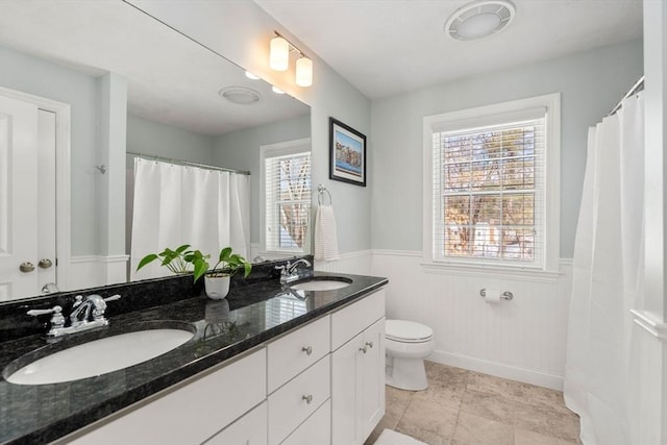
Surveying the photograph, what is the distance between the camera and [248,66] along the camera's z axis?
171cm

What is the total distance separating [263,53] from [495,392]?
274cm

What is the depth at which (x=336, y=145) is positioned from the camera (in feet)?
7.99

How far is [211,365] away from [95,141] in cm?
88

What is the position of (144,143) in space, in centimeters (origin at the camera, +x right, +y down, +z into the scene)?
(-76, -32, 126)

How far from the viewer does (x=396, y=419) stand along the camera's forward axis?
77.1 inches

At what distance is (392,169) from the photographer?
2900mm

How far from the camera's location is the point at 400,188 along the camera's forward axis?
113 inches

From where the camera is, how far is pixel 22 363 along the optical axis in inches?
29.2

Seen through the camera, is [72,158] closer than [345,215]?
Yes

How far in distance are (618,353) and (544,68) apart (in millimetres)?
1948

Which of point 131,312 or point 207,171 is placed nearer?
point 131,312

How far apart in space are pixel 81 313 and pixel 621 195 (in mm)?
2354

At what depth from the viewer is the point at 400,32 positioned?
2.00 meters

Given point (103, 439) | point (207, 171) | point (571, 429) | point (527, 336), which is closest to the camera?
point (103, 439)

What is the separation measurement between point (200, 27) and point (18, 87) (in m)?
0.82

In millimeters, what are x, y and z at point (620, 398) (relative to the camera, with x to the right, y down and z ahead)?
(1406, 863, 1533)

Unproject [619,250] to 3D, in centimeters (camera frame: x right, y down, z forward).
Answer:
(148, 15, 162)

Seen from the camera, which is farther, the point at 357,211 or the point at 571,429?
the point at 357,211

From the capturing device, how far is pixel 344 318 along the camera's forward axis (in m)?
1.44

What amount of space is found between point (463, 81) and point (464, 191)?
905 mm

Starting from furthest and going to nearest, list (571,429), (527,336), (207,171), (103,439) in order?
(527,336) → (571,429) → (207,171) → (103,439)

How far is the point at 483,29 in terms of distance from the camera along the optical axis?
194 centimetres
